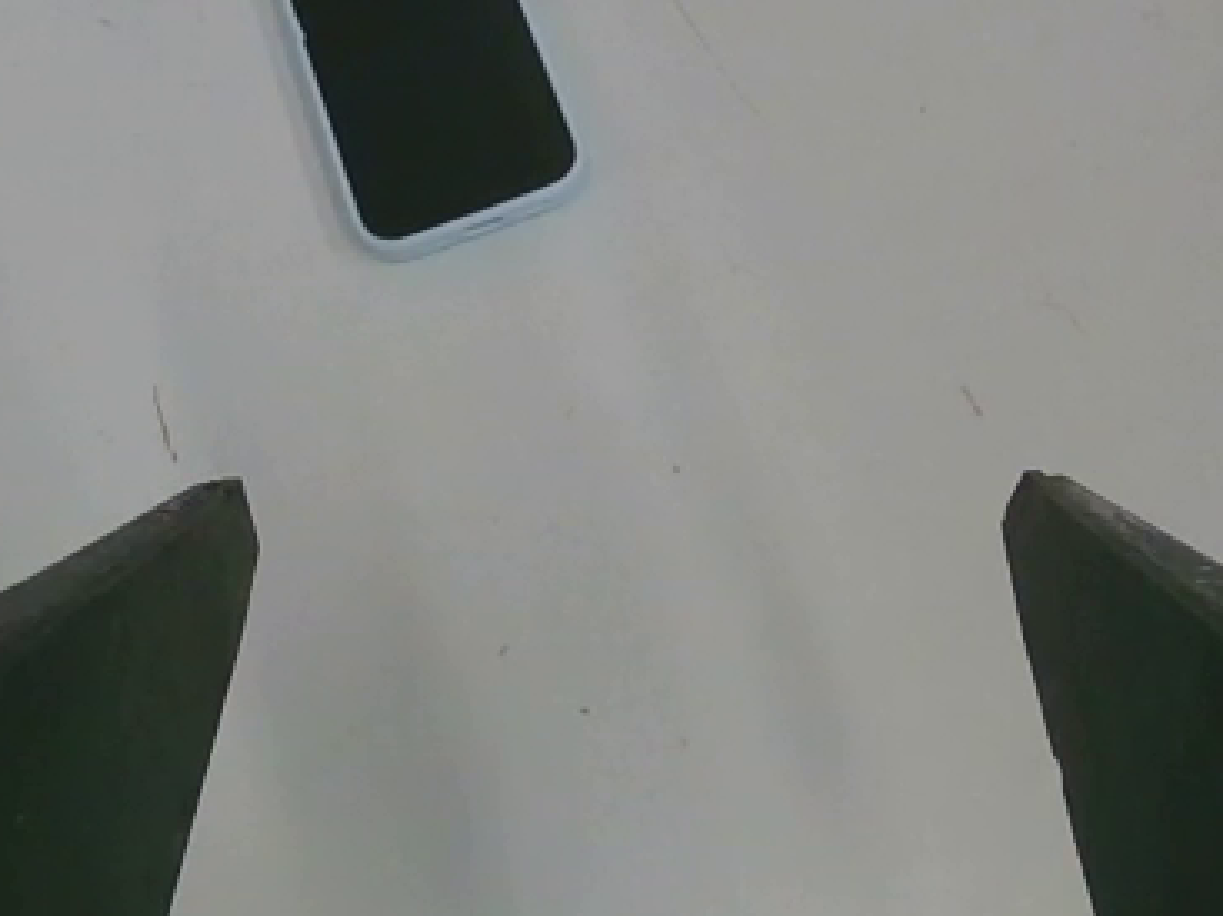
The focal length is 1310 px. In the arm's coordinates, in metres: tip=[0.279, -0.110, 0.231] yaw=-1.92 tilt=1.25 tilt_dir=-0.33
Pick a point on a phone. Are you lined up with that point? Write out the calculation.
Phone: at (431, 91)
Going straight down, the gripper lands at: (692, 703)
Offset right in the picture ≈ -0.079 m
Offset up in the picture ≈ 0.186 m
Picture right, in the arm's axes = (cos(yaw), sin(yaw)) = (cos(-1.92), sin(-1.92)) = (-0.342, -0.940)
Picture up, in the arm's axes = (-sin(yaw), cos(yaw)) = (0.940, -0.342)
Move = offset right × picture right + offset up × picture up = -0.079 × (-0.342, -0.940) + 0.186 × (0.940, -0.342) = (0.202, 0.011) m
Goal = tip + move = (0.279, -0.110) + (0.202, 0.011) = (0.481, -0.099) m
Distance to move = √(0.202² + 0.011²) = 0.202 m
Lined up (within 0.02 m)? 0.202 ≥ 0.02, so no
